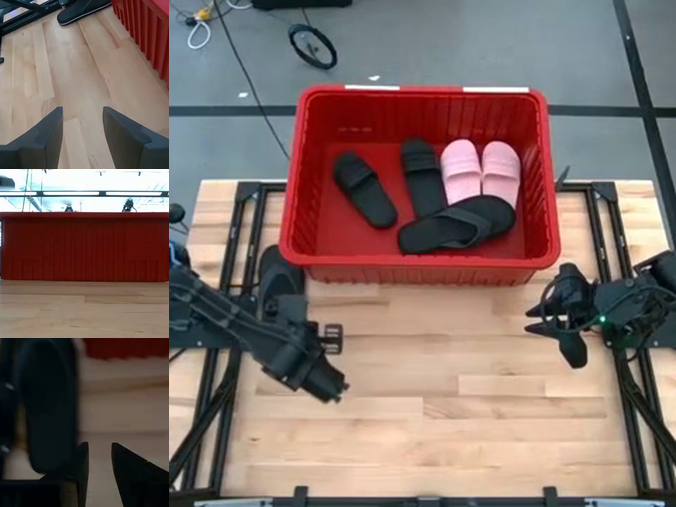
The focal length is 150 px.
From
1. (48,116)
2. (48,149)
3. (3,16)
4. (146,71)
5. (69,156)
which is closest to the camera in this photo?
(48,149)

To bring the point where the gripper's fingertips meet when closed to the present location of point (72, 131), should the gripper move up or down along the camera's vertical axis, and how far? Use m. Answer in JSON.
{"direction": "down", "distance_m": 0.090}

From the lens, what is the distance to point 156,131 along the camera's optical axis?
0.309 m

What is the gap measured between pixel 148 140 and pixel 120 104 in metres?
0.299

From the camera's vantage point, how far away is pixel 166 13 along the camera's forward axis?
206 millimetres

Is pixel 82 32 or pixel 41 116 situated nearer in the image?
pixel 41 116

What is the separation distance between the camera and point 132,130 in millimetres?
72

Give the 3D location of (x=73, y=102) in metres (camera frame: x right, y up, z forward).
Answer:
(-0.028, -0.046, 0.388)

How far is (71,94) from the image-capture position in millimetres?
404

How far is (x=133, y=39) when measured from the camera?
0.446 meters

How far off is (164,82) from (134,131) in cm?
32.4

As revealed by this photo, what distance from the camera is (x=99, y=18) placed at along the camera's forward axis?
53.7cm

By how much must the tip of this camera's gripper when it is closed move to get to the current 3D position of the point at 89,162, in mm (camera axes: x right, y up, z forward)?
(10, -138, 198)

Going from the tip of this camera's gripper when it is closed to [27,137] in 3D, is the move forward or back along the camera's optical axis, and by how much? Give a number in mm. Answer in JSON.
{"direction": "back", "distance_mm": 50}

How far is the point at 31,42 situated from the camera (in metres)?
0.573

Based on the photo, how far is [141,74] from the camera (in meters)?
0.380

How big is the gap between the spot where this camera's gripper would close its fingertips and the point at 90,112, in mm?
259

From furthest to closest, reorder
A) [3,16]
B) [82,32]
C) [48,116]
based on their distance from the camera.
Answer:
[3,16] → [82,32] → [48,116]

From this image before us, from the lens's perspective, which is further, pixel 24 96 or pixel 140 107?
pixel 24 96

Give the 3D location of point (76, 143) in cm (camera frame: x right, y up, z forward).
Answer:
(-1.8, -13.1, 33.3)

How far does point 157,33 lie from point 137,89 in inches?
5.24

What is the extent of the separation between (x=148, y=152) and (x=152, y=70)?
353 millimetres

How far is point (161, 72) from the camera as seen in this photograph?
333 mm

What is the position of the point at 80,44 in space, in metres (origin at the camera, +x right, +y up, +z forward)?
(-0.016, 0.128, 0.493)

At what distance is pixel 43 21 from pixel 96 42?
0.291 meters

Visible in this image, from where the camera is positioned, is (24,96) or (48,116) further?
(24,96)

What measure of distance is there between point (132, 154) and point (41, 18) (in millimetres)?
688
